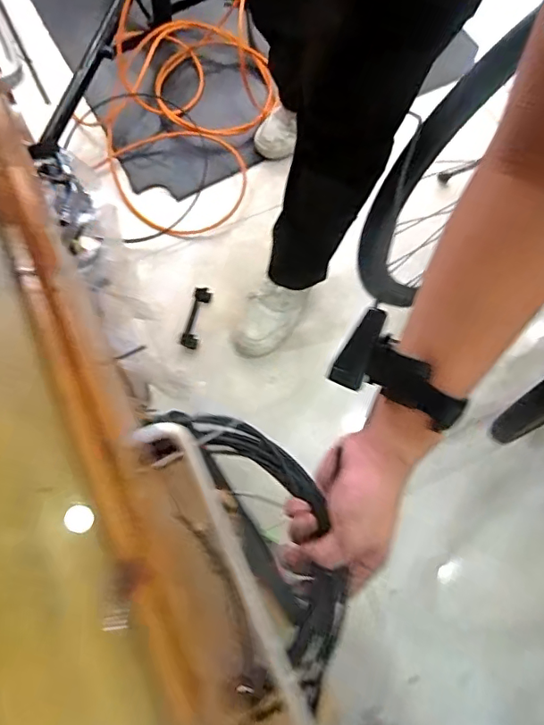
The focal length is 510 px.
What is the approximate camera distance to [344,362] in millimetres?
433

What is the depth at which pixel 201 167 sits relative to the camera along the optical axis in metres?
1.12

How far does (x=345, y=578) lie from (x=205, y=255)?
0.79 meters

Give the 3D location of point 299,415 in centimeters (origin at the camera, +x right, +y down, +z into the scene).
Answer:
(5.2, 10.2, 103.1)

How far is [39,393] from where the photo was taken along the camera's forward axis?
194 millimetres

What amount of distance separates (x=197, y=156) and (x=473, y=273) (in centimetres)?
92.6

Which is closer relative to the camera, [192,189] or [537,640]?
[537,640]

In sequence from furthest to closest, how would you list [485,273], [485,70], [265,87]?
[265,87], [485,70], [485,273]

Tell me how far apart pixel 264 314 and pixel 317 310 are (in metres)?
0.13

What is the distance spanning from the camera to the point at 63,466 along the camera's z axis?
187 mm

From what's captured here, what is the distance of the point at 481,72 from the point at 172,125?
807mm

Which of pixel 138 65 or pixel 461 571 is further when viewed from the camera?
pixel 138 65

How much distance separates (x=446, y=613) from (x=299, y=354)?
0.52m

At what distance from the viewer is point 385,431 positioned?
0.40 meters

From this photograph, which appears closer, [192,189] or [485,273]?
[485,273]

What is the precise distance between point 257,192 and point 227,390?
45.2 centimetres

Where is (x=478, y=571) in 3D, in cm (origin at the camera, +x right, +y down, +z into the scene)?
(36.2, 36.7, 97.8)

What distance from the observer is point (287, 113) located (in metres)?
1.12

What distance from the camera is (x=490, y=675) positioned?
904mm

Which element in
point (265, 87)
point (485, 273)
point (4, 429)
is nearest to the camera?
point (4, 429)

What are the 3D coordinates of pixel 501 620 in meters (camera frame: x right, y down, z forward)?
(0.380, 0.427, 0.934)

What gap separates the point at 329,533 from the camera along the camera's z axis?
1.329 feet

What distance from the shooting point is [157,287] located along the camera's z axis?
3.403 feet
